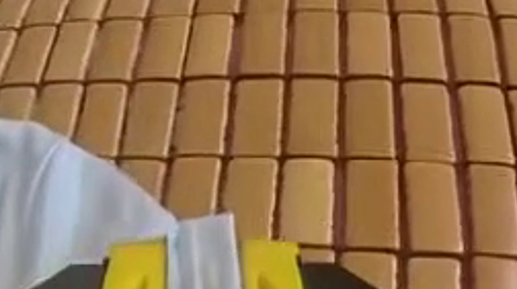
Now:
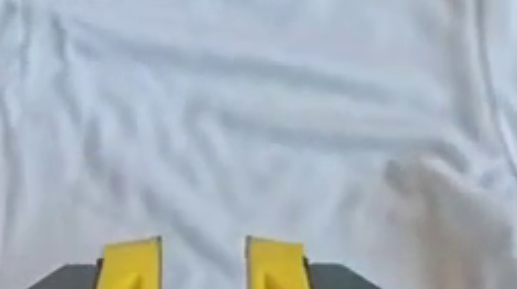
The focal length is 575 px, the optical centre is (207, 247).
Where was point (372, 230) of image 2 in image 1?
out of view
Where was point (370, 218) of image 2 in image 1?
out of view
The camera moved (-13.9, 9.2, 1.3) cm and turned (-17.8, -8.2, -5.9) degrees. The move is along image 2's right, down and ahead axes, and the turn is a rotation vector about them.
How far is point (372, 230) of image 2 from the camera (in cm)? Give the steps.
In image 1: out of view, so can't triangulate
Depth by eye ≈ 19.4 cm
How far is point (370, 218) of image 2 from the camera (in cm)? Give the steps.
In image 1: out of view, so can't triangulate
Depth by eye ≈ 19.5 cm
